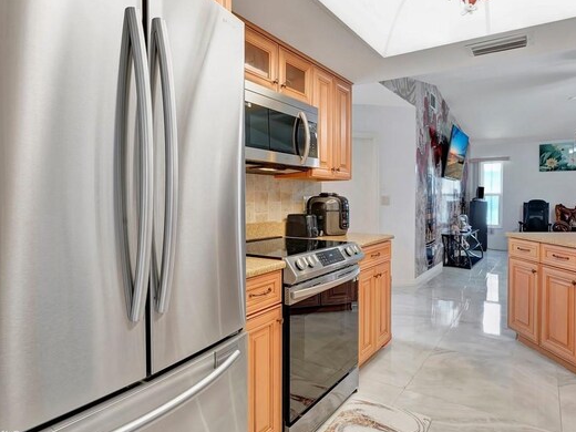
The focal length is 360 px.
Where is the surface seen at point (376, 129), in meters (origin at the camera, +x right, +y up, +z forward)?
(1.28, 1.26, 5.15)

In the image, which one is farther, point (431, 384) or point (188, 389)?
point (431, 384)

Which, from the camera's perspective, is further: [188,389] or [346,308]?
[346,308]

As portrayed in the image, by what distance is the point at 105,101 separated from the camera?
2.71ft

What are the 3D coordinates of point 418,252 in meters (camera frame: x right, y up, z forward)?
(1.88, -0.52, 5.09)

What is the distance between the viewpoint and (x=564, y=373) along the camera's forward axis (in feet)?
8.10

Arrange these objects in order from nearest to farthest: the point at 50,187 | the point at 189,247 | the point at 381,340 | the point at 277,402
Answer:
1. the point at 50,187
2. the point at 189,247
3. the point at 277,402
4. the point at 381,340

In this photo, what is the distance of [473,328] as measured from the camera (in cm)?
340

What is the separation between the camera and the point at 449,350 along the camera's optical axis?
9.54 feet

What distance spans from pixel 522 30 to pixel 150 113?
229cm

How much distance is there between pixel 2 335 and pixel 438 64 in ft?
9.49

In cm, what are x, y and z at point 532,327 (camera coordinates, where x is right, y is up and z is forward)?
(198, -90, 283)

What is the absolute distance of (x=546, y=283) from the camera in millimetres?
2680

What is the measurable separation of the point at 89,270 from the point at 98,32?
1.74 feet

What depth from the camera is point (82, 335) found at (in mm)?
793

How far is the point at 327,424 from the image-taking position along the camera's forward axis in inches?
78.3

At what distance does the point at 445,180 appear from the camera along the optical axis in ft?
22.4

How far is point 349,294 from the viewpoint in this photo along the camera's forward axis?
7.16ft

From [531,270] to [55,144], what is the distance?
3292 millimetres

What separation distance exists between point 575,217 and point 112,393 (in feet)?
30.1

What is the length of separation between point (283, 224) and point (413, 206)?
2.89m

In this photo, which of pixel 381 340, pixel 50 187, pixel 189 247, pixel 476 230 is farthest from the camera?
pixel 476 230
